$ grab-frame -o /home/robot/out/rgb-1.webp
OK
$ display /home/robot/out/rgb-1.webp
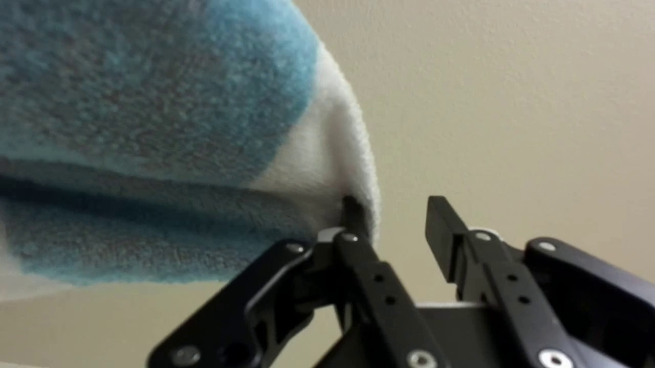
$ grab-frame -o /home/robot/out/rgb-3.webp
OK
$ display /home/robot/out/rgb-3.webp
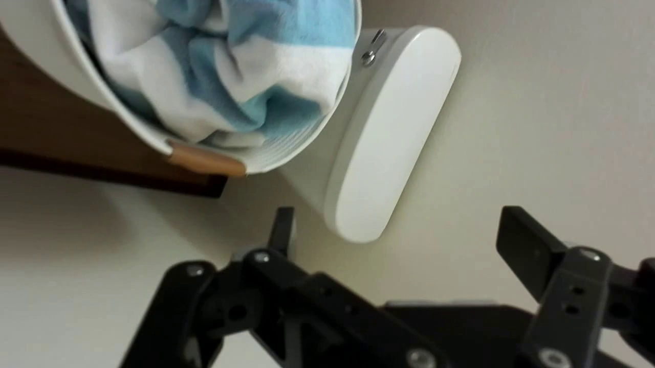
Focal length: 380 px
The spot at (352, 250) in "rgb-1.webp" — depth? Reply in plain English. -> 11.8 centimeters, roughly.
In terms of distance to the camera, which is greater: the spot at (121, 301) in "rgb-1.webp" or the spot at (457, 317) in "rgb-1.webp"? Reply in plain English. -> Probably the spot at (121, 301) in "rgb-1.webp".
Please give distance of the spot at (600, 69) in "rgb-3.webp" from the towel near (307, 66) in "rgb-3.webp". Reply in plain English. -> I get 53.3 centimeters.
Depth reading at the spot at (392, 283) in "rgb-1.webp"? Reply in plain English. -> I'd say 9.5 centimeters.
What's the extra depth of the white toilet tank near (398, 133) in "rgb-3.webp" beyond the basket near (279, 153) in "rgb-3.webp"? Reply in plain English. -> That's about 13.7 centimeters.
